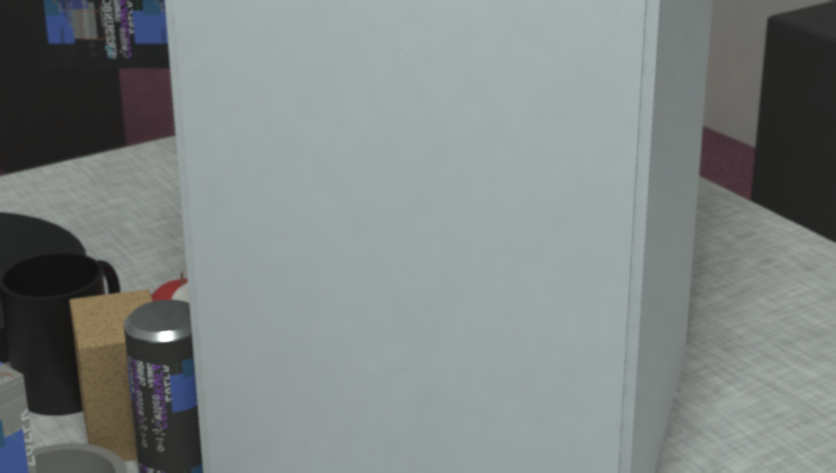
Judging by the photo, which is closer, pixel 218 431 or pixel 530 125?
pixel 530 125

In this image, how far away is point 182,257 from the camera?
4.591ft

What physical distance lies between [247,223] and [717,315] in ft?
1.674

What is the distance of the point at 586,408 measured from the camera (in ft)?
3.019

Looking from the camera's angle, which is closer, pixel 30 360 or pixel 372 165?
pixel 372 165

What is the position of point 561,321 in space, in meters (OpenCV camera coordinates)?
(0.082, 0.049, 0.900)

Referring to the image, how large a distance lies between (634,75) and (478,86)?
8.6 centimetres

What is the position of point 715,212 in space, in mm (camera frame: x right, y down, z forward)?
(280, -23, 1476)

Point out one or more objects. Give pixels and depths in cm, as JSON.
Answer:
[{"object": "mug", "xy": [49, 323], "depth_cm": 113.1}]

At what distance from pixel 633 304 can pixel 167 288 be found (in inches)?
18.19

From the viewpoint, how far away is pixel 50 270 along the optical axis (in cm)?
119.2

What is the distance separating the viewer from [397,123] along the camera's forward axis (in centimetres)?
87.5

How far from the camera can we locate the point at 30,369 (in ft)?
3.775

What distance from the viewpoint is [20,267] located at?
1.176 m

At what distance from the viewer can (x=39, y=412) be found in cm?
116.5

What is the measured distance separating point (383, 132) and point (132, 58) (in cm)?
70.2

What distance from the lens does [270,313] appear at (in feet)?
3.129

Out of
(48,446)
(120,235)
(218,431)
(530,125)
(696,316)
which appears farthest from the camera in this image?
(120,235)
